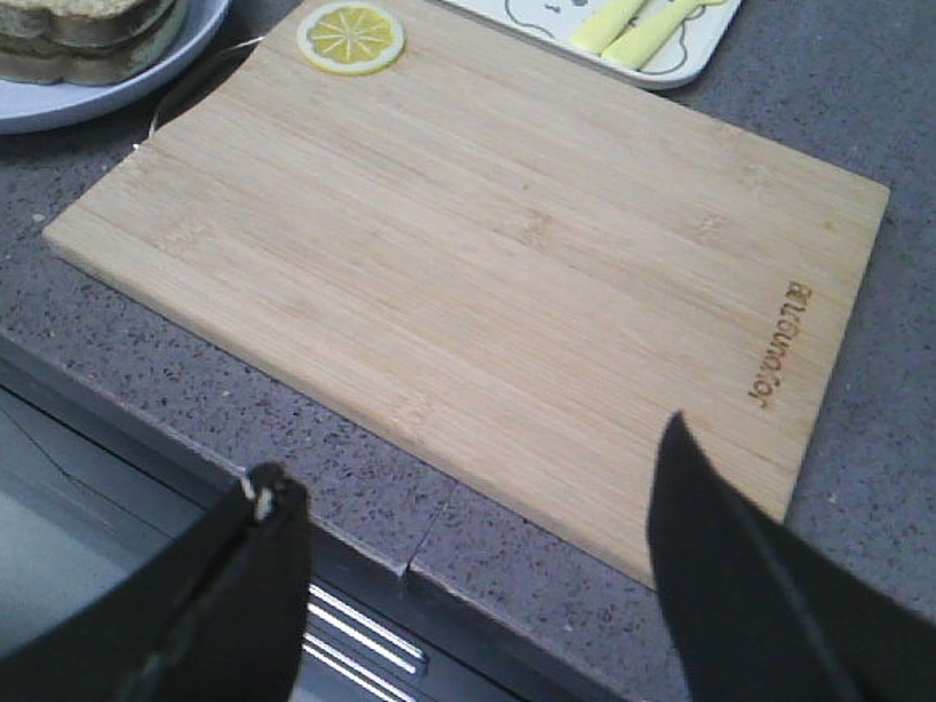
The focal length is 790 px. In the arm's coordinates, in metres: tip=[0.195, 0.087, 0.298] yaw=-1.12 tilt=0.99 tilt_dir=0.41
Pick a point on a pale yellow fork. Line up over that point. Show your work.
Pale yellow fork: at (603, 32)
Going straight down, the gripper lands: below the picture
Offset right in the picture ≈ 0.089 m
Offset up in the picture ≈ 0.351 m
Picture right, in the arm's axes = (cos(yaw), sin(yaw)) = (cos(-1.12), sin(-1.12)) = (0.436, -0.900)
Picture up, in the arm's axes = (-sin(yaw), cos(yaw)) = (0.900, 0.436)
Move = offset right × picture right + offset up × picture up = 0.089 × (0.436, -0.900) + 0.351 × (0.900, 0.436) = (0.355, 0.073) m
Goal = tip + move = (0.195, 0.087) + (0.355, 0.073) = (0.550, 0.160) m
Length of the move = √(0.355² + 0.073²) = 0.362 m
Lined up already (within 0.02 m)? 0.362 ≥ 0.02, so no
